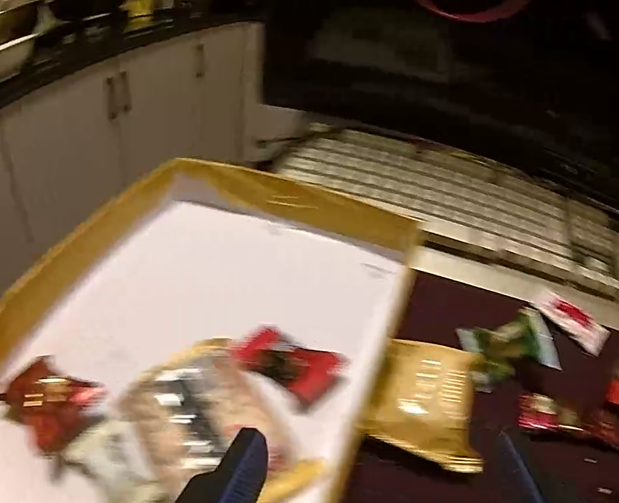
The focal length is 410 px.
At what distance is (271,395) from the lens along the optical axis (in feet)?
0.727

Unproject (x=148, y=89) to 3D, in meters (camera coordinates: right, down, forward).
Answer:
(-0.500, -0.506, 1.130)

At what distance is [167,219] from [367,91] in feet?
0.789

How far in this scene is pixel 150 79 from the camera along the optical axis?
1.120 m

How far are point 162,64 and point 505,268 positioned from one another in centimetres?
120.2

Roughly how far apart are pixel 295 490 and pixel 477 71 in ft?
1.290

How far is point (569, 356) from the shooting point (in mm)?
265

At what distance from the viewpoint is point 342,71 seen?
412mm

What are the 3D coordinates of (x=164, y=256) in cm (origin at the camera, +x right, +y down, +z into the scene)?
(-11.5, 0.0, 31.1)

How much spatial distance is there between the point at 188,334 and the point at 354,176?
0.689ft

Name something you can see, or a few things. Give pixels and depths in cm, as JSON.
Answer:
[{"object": "small white packet", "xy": [110, 465], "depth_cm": 16.1}, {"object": "dark red packet", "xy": [47, 402], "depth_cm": 17.5}, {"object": "gold-rimmed white tray", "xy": [277, 198], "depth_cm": 34.4}, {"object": "dark monitor", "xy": [518, 24], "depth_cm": 31.4}, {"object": "red-black candy", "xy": [294, 368], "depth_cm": 22.1}, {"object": "cracker pack", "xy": [190, 419], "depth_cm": 18.5}]

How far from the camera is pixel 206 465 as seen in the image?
16.7 centimetres

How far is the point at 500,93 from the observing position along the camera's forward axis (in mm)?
369

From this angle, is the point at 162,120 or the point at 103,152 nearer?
the point at 103,152

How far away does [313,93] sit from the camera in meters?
0.440

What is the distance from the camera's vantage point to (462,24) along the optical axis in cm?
33.7

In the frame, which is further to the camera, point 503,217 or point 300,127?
point 300,127
